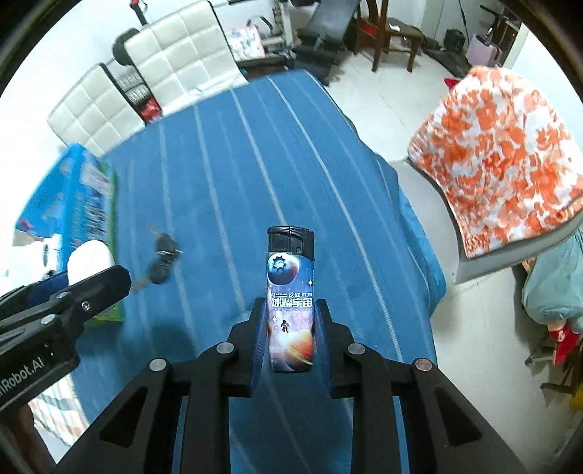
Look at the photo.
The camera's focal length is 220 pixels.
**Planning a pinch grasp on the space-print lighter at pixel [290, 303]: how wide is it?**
Just about 0.024 meters.

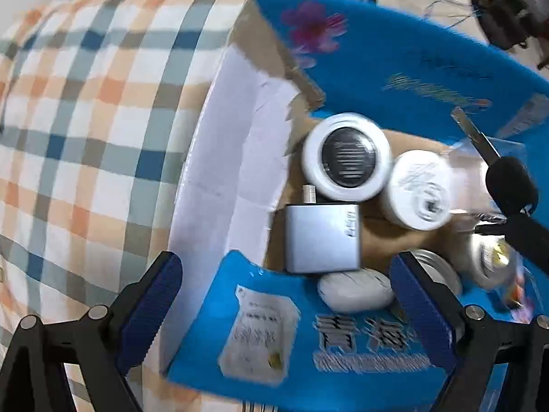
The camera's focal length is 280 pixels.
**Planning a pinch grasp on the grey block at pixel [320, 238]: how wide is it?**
Just about 0.057 meters.

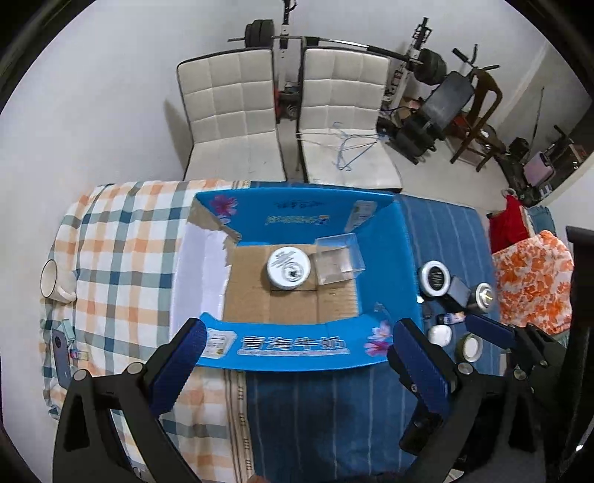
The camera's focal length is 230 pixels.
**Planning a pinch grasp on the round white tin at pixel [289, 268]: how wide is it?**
Just about 0.072 meters.

